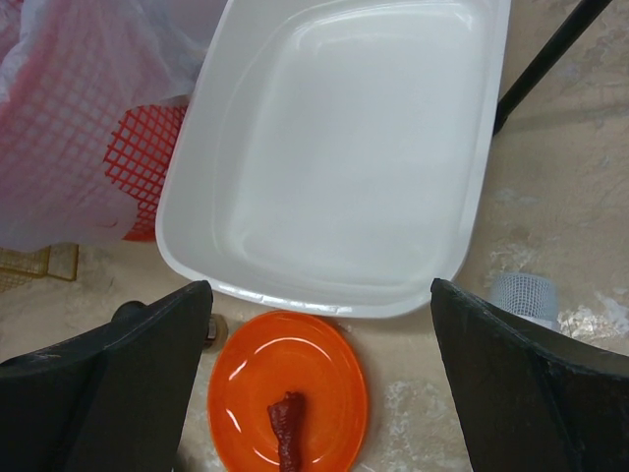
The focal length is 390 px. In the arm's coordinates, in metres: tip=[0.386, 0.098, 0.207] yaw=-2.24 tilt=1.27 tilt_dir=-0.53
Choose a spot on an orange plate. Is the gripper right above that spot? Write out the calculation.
Orange plate: at (285, 351)
Spot straight below the gripper: (416, 340)
Offset right in the picture ≈ -0.115 m
Offset up in the picture ≈ -0.004 m
Picture right, in the arm's axes = (cos(yaw), sin(yaw)) = (cos(-2.24), sin(-2.24)) = (-0.620, -0.784)
Picture up, in the arm's axes = (-sin(yaw), cos(yaw)) = (0.784, -0.620)
Move = offset right × picture right + offset up × picture up = -0.115 × (-0.620, -0.784) + (-0.004) × (0.784, -0.620) = (0.068, 0.093) m
Goal = tip + move = (0.386, 0.098) + (0.068, 0.093) = (0.454, 0.191) m
Length of the move = √(0.068² + 0.093²) = 0.115 m
Lined up (within 0.02 m)? 0.115 ≥ 0.02, so no
